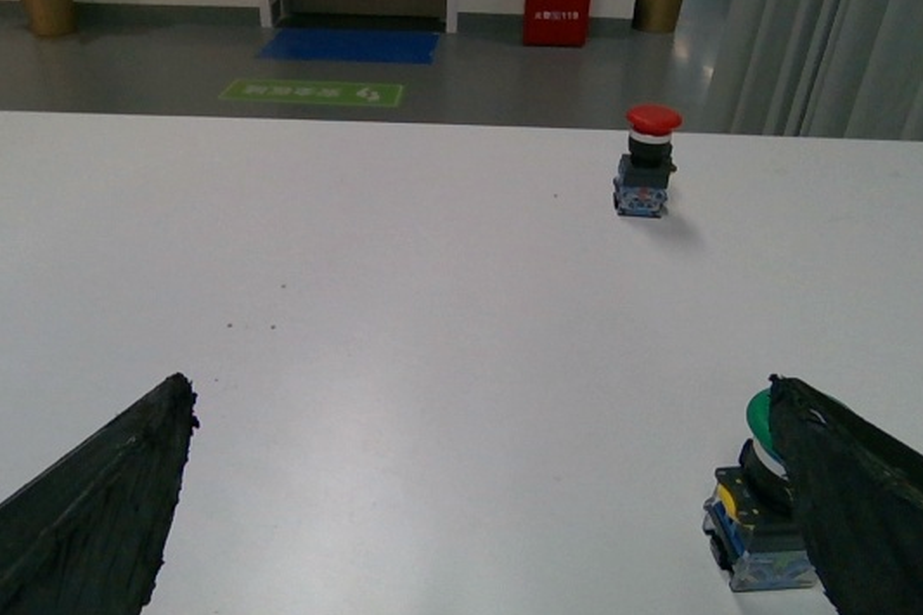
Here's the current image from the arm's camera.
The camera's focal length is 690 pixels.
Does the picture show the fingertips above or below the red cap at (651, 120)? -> below
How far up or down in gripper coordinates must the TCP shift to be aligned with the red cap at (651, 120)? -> down: 3.7 in
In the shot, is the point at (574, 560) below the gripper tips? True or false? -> true
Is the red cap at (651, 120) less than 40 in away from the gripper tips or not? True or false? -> true
